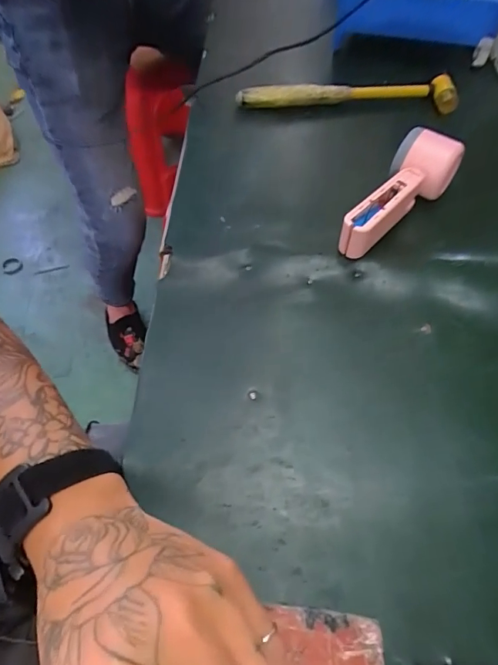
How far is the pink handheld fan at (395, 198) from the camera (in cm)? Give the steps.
Edges: (445, 135), (350, 259)
True span across the view ≈ 15.0 cm
Span in the image = √((445 − 350)² + (259 − 135)²) = 156 px
Focal length ≈ 450 px
Depth = focal length × true span ÷ span in the image = 450 × 15.0 ÷ 156 = 43.3 cm
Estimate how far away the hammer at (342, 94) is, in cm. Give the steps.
Edges: (236, 94), (457, 94)
True span across the view ≈ 27.1 cm
Span in the image = 457 − 236 = 221 px
Depth = focal length × true span ÷ span in the image = 450 × 27.1 ÷ 221 = 55.2 cm
